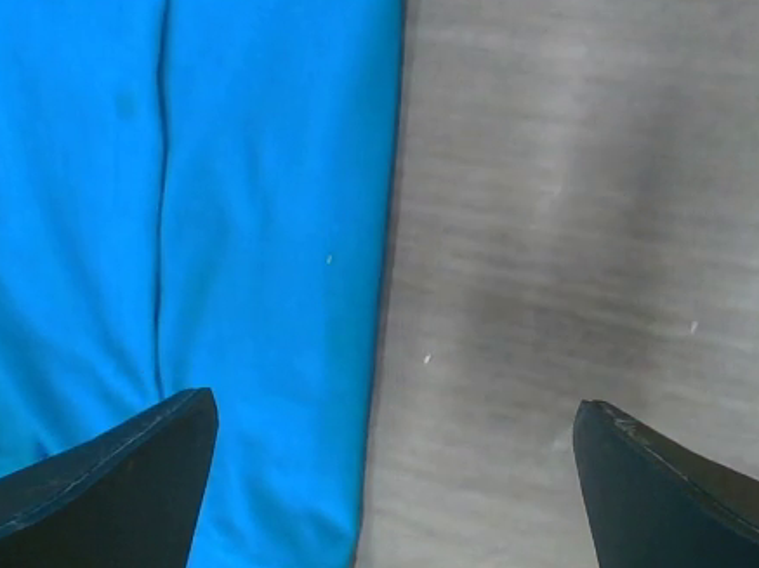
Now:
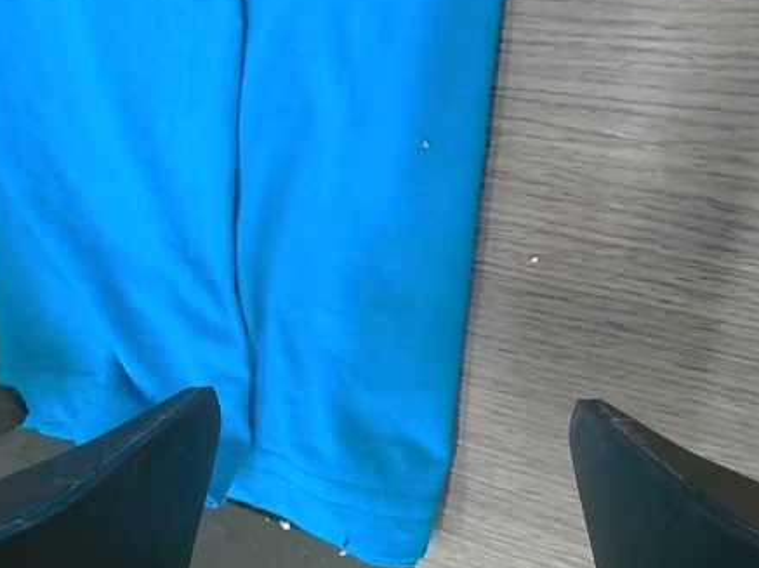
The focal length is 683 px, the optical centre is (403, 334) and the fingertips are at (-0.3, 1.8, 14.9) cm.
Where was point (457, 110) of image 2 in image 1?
[358, 230]
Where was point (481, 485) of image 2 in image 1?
[386, 555]
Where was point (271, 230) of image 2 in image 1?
[189, 327]
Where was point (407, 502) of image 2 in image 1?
out of view
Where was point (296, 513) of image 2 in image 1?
out of view
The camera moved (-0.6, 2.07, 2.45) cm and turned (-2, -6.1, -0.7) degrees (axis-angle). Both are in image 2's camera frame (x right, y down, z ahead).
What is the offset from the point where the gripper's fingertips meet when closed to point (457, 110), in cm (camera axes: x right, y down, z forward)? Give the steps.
In image 1: (358, 230)
Lens distortion: small
With the camera's turn undone = (358, 230) rotated by (2, 6.1, 0.7) degrees = (432, 205)
Shift in y = 205 − 110 = 95 px
Pixels from centre = 205 − 334 = -129 px
Depth = (focal length × move down − pixels from centre × move ahead) / shift = (683 × 2.07 − (-129) × 2.45) / 95 = (1413.81 − (-316.05)) / 95 = 1729.86 / 95 = 18.2 cm
Right of the camera = (x − centre x) × depth / focal length = (457 − 403) × 18.2 / 683 = 1.4 cm
Down from the camera = (y − centre y) × depth / focal length = (110 − 334) × 18.2 / 683 = -6.0 cm
Offset = (right, down, depth) − fingertips = (1.4, -6.0, 18.2) − (-0.3, 1.8, 14.9) = (1.7, -7.8, 3.3) cm
Between the fingers? no
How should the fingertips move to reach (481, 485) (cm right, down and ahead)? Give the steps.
In image 1: (386, 555)
Lens distortion: small
With the camera's turn undone = (386, 555) rotated by (2, 6.1, 0.7) degrees = (456, 530)
Shift in y = 530 − 485 = 45 px
Pixels from centre = 530 − 334 = 196 px
Depth = (focal length × move down − pixels from centre × move ahead) / shift = (683 × 2.07 − 196 × 2.45) / 45 = (1413.81 − 480.2) / 45 = 933.61 / 45 = 20.7 cm
Right of the camera = (x − centre x) × depth / focal length = (481 − 403) × 20.7 / 683 = 2.4 cm
Down from the camera = (y − centre y) × depth / focal length = (485 − 334) × 20.7 / 683 = 4.6 cm
Offset = (right, down, depth) − fingertips = (2.4, 4.6, 20.7) − (-0.3, 1.8, 14.9) = (2.7, 2.8, 5.8) cm
Between the fingers? no
